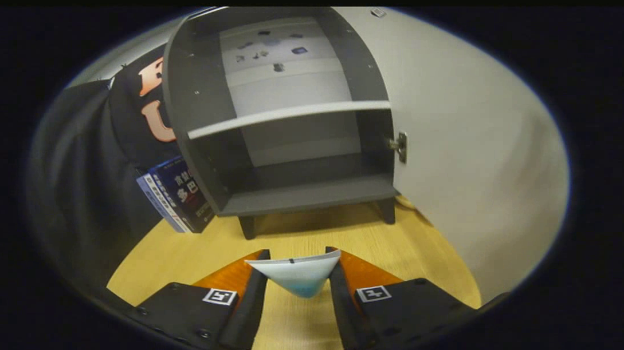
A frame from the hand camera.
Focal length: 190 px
Q1. What's the camera depth reading for the surface at (281, 176)?
A1. 18.4 inches

Q2. I want the one farther from the camera, the surface at (344, 89) or the surface at (244, 279).
A2. the surface at (344, 89)

Q3. What depth does the camera see the surface at (355, 195) at?
A3. 13.7 inches

Q4. In this image, is the surface at (323, 177) over 7.8 inches away from the camera? Return a boolean.
A4. true

Q5. What's the range from the camera to the surface at (222, 160)?
A5. 15.9 inches

Q6. The surface at (226, 107) — depth?
A6. 18.5 inches

Q7. Find the distance between the surface at (355, 195) and the surface at (281, 176).
A7. 8.0 inches

Q8. How much is the distance from the surface at (344, 89) to the surface at (323, 177)?
A8. 13.3 inches

